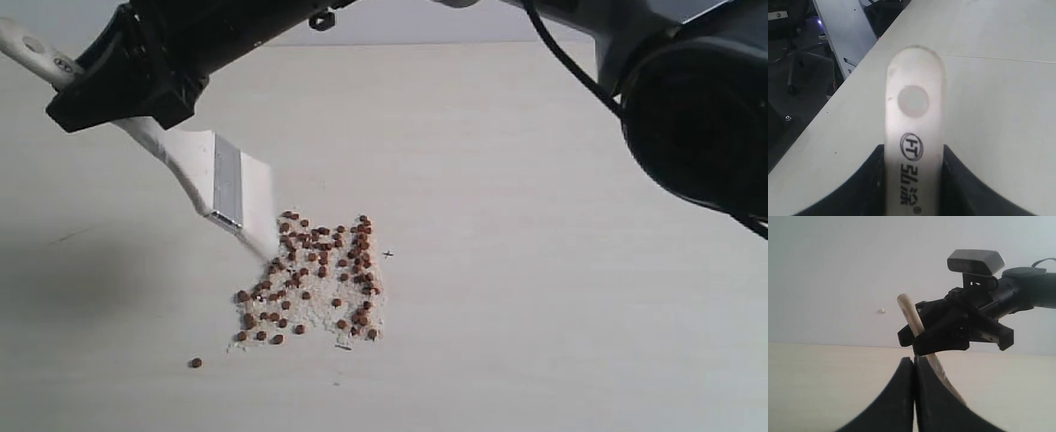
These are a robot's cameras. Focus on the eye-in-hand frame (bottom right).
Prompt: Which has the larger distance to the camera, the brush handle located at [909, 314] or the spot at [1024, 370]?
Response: The spot at [1024, 370] is farther.

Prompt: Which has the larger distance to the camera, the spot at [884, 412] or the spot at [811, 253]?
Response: The spot at [811, 253] is farther.

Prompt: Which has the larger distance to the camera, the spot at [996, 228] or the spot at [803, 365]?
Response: The spot at [996, 228] is farther.

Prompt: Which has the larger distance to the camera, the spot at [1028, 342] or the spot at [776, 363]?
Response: The spot at [1028, 342] is farther.

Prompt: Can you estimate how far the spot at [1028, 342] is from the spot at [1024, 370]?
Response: Looks like 17.6 cm.

